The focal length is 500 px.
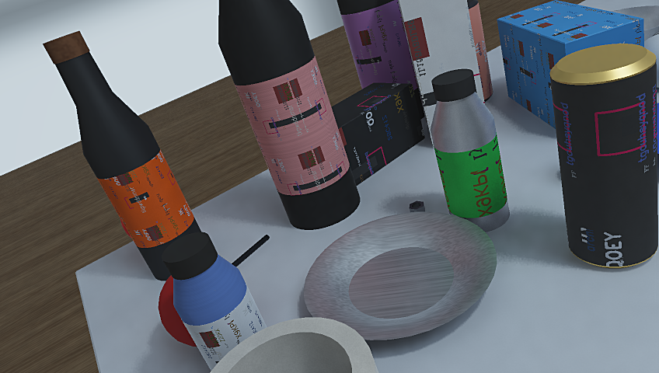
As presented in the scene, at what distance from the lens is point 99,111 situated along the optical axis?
0.41 meters

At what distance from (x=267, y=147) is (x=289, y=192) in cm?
4.8

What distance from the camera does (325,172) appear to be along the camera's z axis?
0.46 meters

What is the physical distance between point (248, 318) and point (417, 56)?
1.059 feet

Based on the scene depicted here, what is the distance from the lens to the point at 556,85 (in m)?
0.29

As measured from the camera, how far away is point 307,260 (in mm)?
438

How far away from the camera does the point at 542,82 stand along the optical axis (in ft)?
1.65

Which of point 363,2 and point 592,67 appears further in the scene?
point 363,2

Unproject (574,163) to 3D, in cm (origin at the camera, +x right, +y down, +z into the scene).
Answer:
(14.7, -1.4, 29.8)

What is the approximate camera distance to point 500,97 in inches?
24.56

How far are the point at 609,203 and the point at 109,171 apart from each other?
378 mm

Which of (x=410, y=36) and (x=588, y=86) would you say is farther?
(x=410, y=36)

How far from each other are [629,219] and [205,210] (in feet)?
1.45

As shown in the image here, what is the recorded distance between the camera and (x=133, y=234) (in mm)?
461

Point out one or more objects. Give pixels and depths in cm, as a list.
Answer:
- bottle (468, 151): 36.5 cm
- box (378, 126): 53.5 cm
- can (608, 152): 28.1 cm

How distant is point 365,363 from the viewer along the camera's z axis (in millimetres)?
254

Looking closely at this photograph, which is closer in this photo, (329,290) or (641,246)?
(641,246)

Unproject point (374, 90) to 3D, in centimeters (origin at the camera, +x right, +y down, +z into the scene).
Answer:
(5.1, -11.0, 57.4)
